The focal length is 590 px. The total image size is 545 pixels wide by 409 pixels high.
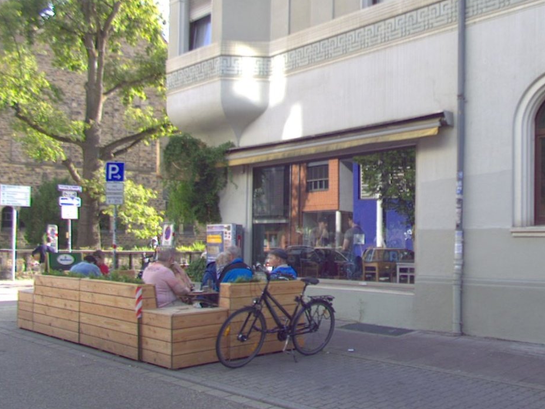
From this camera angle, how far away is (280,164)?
12.2m

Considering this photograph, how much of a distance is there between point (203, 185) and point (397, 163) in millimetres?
6718

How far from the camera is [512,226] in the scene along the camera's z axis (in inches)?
311

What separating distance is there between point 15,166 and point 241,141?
33.4 metres

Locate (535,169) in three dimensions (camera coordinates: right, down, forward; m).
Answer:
(3.75, -0.50, 7.93)

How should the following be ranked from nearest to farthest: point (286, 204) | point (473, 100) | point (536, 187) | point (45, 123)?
point (536, 187) < point (473, 100) < point (286, 204) < point (45, 123)

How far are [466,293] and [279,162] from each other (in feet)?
16.2

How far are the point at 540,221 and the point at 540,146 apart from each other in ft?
3.43

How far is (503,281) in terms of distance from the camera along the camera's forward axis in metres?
7.84

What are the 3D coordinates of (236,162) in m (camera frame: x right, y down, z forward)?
(-0.70, -0.84, 12.46)

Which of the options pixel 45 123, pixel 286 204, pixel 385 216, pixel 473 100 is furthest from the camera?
pixel 45 123

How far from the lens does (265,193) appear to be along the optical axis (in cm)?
1280

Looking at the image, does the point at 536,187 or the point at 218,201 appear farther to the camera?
the point at 218,201

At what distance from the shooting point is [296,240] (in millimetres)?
11910

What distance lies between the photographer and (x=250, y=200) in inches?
496

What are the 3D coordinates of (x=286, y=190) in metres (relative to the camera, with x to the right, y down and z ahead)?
(0.43, -0.38, 16.55)

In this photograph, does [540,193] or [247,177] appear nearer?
[540,193]

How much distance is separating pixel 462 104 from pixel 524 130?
1016 mm

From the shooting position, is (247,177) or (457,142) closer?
(457,142)

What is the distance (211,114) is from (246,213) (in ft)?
7.01

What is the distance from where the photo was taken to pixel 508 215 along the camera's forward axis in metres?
7.97

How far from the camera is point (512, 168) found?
7.98 meters

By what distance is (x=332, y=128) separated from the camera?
10795 mm
